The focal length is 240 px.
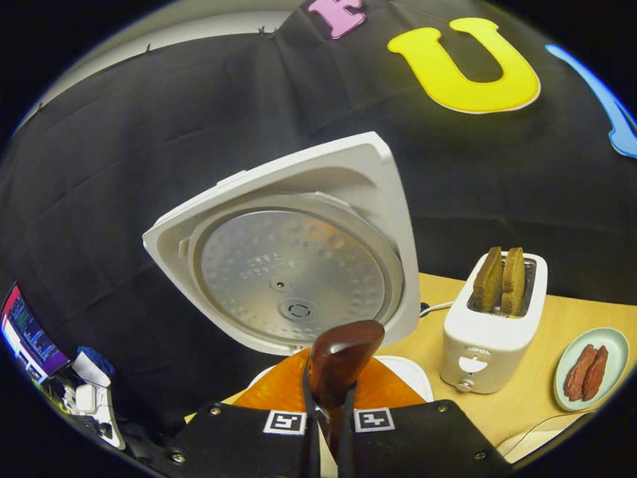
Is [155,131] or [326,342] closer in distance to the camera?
[326,342]

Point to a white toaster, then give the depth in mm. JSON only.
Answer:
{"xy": [487, 340], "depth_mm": 174}

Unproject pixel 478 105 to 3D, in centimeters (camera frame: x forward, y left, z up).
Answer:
(28.2, -29.2, 29.1)

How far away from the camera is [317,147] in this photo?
0.127 metres

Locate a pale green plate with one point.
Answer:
[605,344]

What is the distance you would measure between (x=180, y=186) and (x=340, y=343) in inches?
32.17

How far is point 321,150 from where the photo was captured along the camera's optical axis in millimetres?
121

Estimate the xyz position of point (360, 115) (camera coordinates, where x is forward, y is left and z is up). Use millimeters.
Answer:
(492, -100, 349)

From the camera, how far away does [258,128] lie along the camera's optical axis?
695 millimetres

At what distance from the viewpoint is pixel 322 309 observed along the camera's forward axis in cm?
19.2

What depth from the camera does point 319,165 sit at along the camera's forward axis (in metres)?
0.119

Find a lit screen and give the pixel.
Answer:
(27, 332)

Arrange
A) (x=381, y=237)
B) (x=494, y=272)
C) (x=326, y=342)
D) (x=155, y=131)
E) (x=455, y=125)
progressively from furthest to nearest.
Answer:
(x=155, y=131) > (x=455, y=125) > (x=494, y=272) > (x=381, y=237) > (x=326, y=342)

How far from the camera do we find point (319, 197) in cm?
13.8

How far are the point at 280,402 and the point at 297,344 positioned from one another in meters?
0.159

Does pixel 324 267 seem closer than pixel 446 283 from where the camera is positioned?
Yes

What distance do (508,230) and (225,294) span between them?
0.493 m

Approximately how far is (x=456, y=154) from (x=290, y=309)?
0.440m

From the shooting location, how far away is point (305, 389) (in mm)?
85

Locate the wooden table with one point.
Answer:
(547, 311)

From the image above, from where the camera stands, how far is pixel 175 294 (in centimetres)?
69.7
